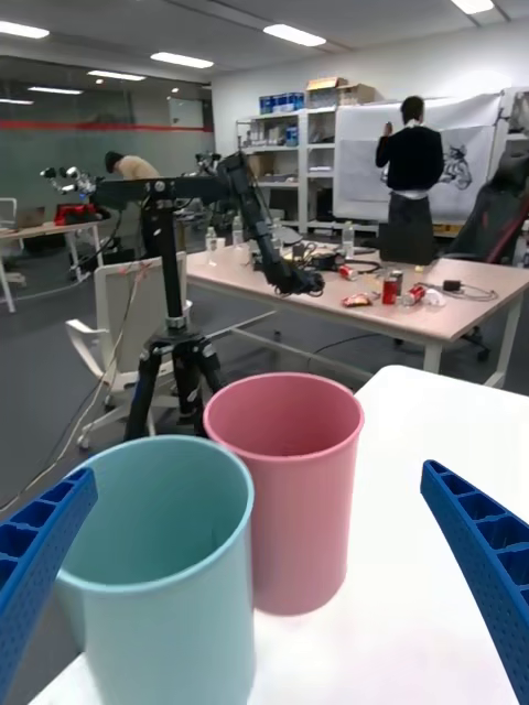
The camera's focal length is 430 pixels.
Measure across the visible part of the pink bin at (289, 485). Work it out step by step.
Real size ≈ 26.0 cm
Edges: (271, 374), (332, 595)
Size in pixels = sqrt((332 - 271)^2 + (595 - 374)^2) = 229 px
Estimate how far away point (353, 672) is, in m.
0.419
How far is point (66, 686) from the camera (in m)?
0.418
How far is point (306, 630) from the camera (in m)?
0.461
